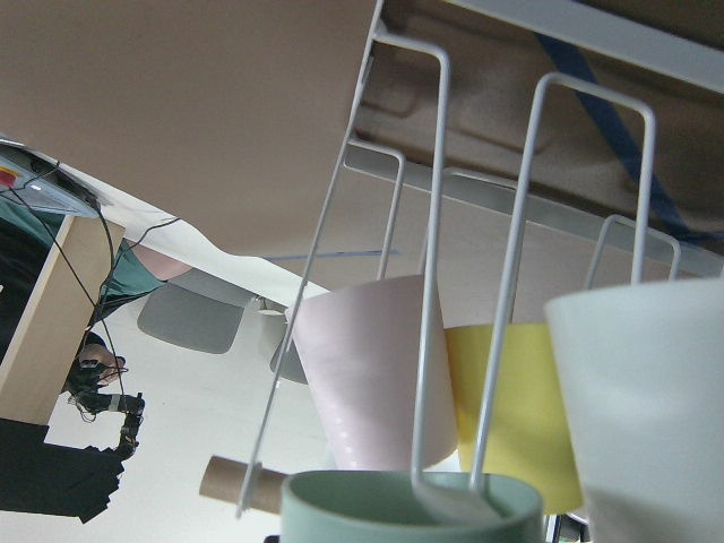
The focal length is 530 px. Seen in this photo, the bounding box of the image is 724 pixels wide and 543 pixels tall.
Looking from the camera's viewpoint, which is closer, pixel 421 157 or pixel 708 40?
pixel 708 40

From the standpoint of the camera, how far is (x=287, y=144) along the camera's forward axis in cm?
30.3

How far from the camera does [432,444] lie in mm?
218

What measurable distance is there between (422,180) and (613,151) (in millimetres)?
95

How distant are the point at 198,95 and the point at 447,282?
278 millimetres

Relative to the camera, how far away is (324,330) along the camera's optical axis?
0.228 m

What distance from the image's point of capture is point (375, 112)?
25.0cm

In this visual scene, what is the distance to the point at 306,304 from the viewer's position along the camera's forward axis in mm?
234

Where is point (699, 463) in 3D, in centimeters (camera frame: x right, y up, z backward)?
(8.5, -4.8, -13.2)

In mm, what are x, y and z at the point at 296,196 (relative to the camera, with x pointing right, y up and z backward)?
(-47, 56, -374)

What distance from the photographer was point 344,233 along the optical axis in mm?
425

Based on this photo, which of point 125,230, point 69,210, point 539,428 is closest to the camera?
point 539,428

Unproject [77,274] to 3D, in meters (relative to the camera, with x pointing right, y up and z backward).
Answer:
(-0.546, 0.001, -1.006)

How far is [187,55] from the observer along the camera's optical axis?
0.804ft

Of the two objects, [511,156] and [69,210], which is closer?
[511,156]

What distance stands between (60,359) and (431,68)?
1.013m

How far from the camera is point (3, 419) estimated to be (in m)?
0.923

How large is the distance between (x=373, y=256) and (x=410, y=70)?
256 mm

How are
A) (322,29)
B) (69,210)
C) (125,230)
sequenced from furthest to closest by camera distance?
(125,230) > (69,210) > (322,29)

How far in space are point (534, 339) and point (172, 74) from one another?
0.217m

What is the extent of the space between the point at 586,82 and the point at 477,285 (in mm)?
291

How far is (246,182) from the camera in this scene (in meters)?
0.375
